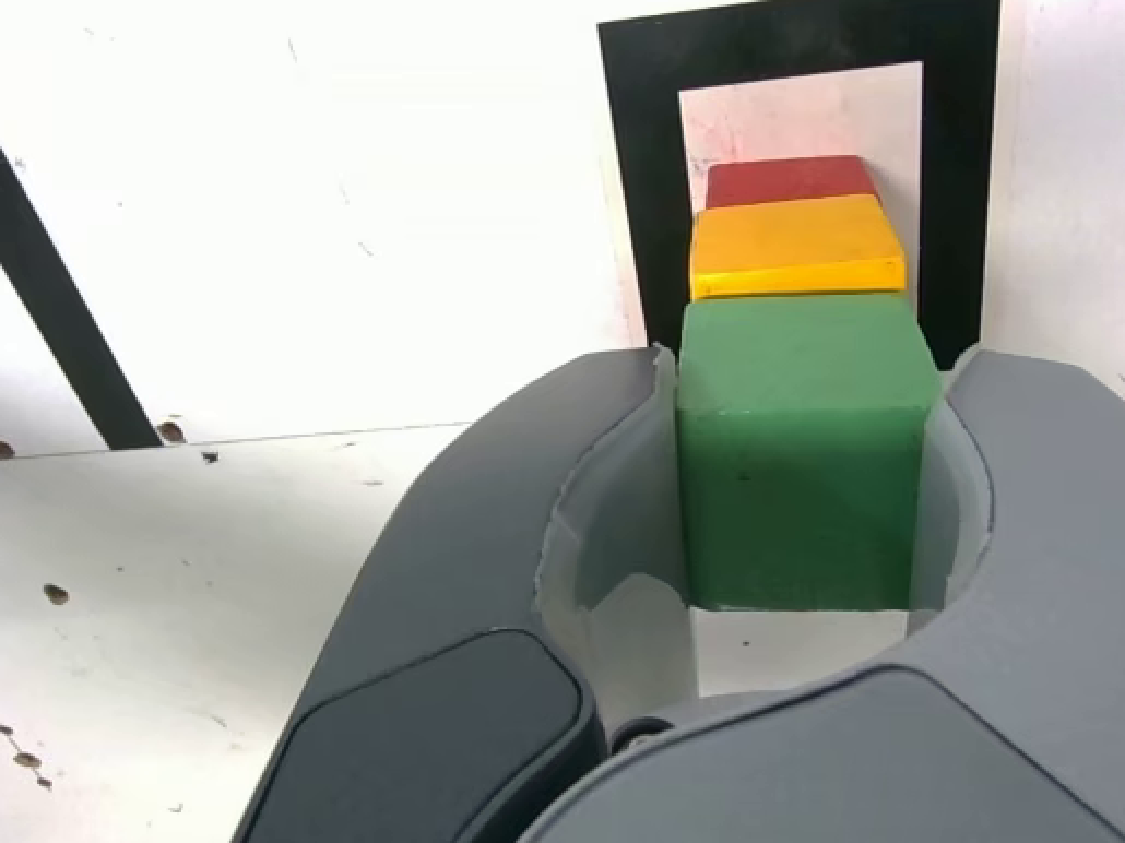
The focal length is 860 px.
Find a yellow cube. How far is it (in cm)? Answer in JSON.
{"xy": [809, 243], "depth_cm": 16.6}
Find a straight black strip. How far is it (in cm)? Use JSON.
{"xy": [18, 239], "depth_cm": 24.8}
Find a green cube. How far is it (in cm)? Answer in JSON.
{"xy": [804, 392], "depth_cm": 12.0}
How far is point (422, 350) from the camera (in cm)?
26.2
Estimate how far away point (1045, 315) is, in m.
0.245
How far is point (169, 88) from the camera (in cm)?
22.3
